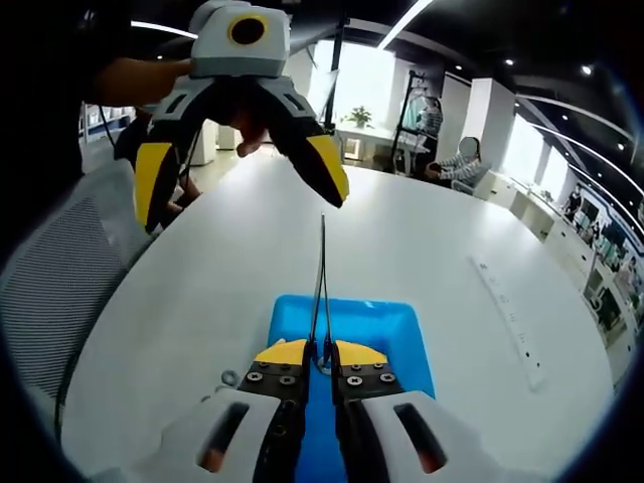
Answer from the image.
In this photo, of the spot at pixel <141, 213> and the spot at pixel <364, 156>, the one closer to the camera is the spot at pixel <141, 213>.
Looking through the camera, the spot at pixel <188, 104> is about 93 mm away.
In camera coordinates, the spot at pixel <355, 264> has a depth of 296 mm.
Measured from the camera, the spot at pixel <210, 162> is 2923 mm away.
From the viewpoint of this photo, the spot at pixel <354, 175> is 630 mm away.
